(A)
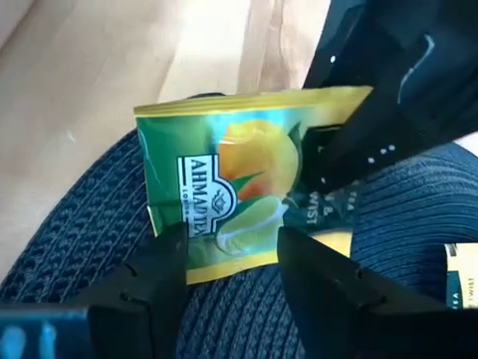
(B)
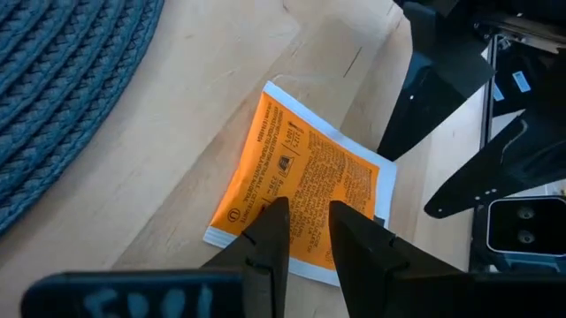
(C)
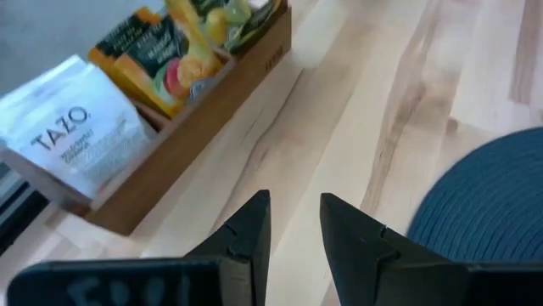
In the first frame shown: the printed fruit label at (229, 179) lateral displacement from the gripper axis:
Left: 0.1 inches.
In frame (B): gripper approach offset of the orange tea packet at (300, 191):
0.4 inches.
